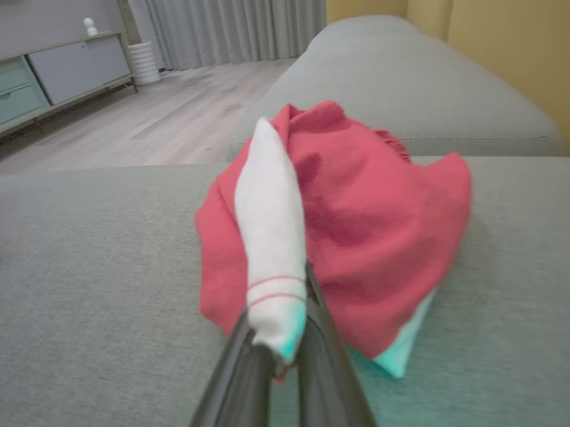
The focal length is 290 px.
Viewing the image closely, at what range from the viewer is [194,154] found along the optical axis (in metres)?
1.376

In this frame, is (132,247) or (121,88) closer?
(132,247)

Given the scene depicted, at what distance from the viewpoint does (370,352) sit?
121 millimetres

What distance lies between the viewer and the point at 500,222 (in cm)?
20.1

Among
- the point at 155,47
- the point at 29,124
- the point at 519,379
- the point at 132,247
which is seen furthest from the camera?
the point at 155,47

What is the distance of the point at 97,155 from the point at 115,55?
4.683 feet

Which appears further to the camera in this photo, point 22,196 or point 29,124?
point 29,124

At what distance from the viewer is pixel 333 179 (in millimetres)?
171

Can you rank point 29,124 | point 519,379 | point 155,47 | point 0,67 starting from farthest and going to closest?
point 155,47 → point 29,124 → point 0,67 → point 519,379

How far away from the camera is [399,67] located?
0.673 m

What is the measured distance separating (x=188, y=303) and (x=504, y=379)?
15.9 cm

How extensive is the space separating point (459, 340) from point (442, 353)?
0.012 metres

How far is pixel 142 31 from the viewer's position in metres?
3.184

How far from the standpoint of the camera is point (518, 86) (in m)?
0.622

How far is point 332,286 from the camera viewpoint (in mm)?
129

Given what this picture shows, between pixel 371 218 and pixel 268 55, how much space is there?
362.7 cm

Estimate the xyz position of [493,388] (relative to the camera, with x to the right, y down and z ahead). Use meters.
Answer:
(0.088, 0.073, 0.115)

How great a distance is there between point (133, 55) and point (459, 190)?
3332mm

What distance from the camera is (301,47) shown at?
3219 mm

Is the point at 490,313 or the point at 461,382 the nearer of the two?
the point at 461,382

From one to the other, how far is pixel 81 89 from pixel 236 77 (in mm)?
1225

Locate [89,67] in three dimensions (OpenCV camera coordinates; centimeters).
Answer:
(-145.5, -108.5, 220.7)

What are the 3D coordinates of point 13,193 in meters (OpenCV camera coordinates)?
(-0.338, -0.026, 0.354)
